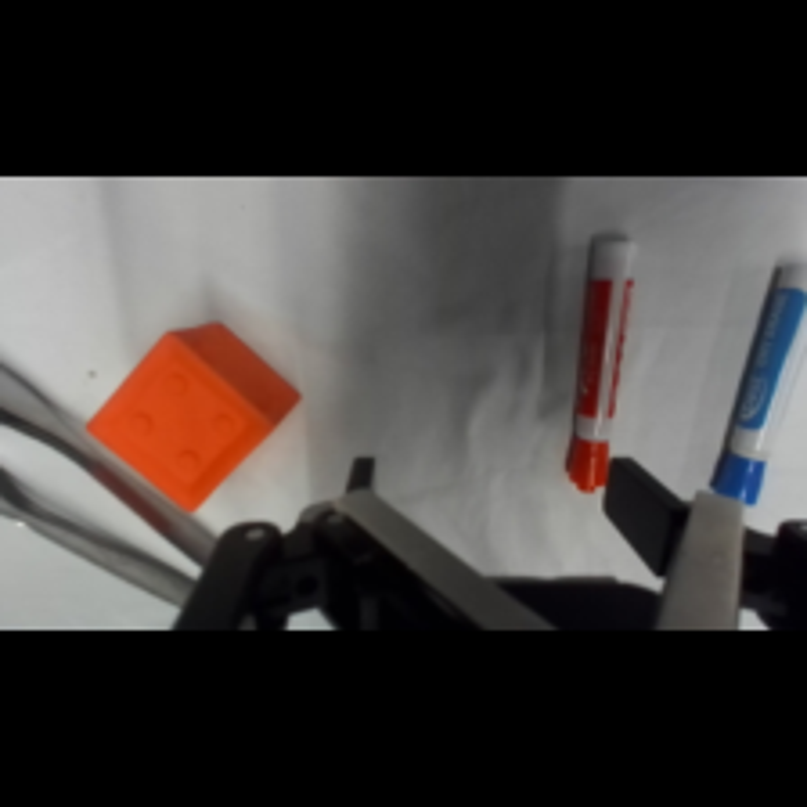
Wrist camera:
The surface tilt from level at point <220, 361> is 88 degrees.
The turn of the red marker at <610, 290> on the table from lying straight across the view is 89 degrees.
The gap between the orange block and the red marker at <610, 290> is 5.6 inches.
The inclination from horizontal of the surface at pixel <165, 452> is 1 degree.
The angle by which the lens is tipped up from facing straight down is 14 degrees.
